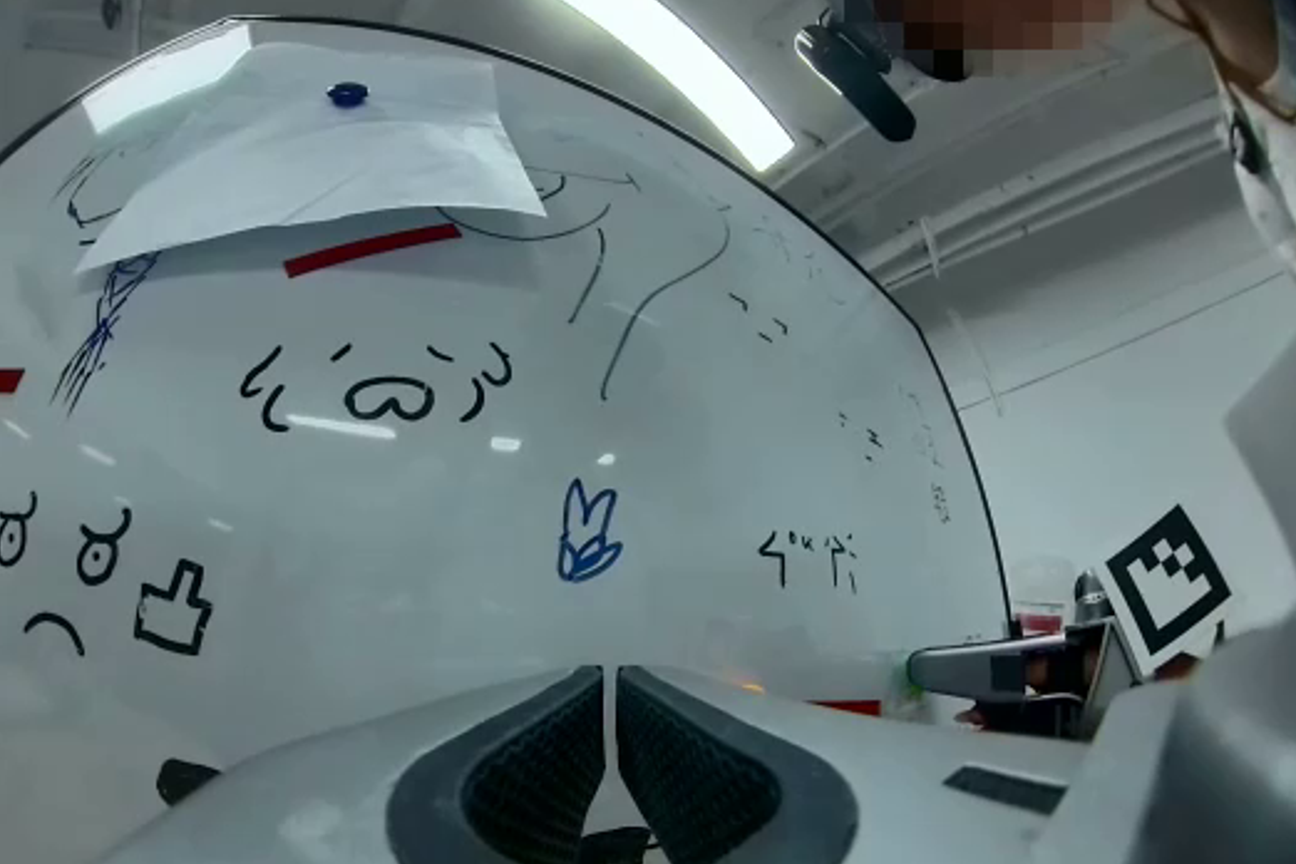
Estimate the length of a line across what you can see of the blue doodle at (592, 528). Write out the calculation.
True size ~ 3.2 cm
Edges: (587, 579), (596, 493)
Apparent size = sqrt((596 - 587)**2 + (579 - 493)**2) = 86 px
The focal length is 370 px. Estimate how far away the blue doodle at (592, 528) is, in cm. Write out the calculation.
Distance = focal length * true size / apparent size = 370 * 3.2 / 86 = 13.8 cm
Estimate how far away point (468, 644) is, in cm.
10.3
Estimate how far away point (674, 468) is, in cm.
16.0
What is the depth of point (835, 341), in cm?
30.5
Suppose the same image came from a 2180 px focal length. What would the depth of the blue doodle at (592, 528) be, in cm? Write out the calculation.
Distance = focal length * true size / apparent size = 2180 * 3.2 / 86 = 81.1 cm
